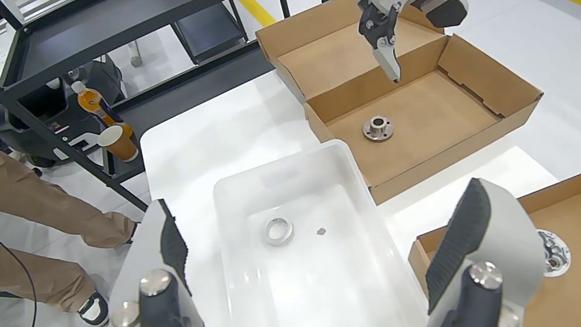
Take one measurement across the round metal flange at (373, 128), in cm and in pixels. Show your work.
True size ≈ 5.5 cm
Edges: (362, 128), (393, 128)
Apparent size = 393 - 362 = 31 px
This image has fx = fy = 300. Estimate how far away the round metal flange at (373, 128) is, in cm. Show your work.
Depth = focal length * true size / apparent size = 300 * 5.5 / 31 = 53.2 cm
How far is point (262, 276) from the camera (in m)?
0.422
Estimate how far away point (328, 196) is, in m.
0.473
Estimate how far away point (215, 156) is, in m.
0.551
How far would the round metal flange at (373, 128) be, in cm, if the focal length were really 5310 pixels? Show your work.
Depth = focal length * true size / apparent size = 5310 * 5.5 / 31 = 942.1 cm
